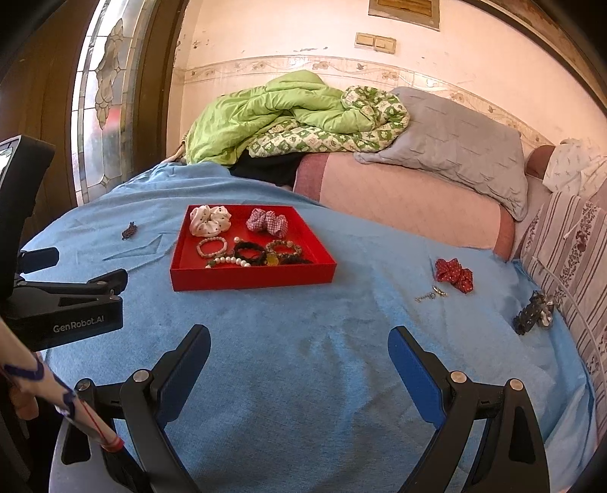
nearest to cam (point <348, 115>|point <194, 339>) - Point <194, 339>
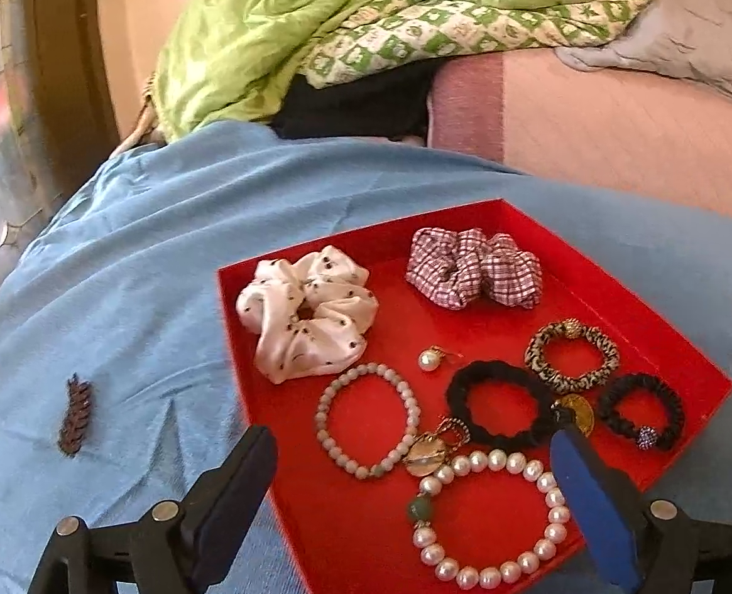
nearest to cam (point <366, 6>|point <604, 296>) - Point <604, 296>
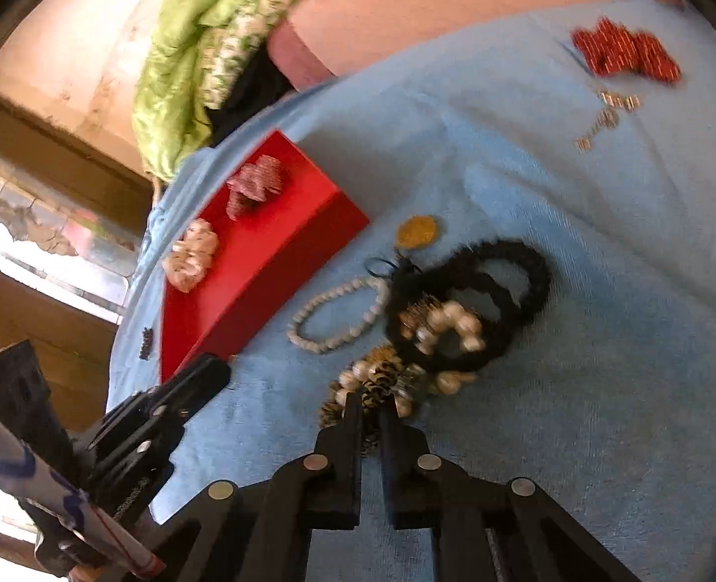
nearest to cam (point <485, 462>|point <279, 216>) - Point <485, 462>
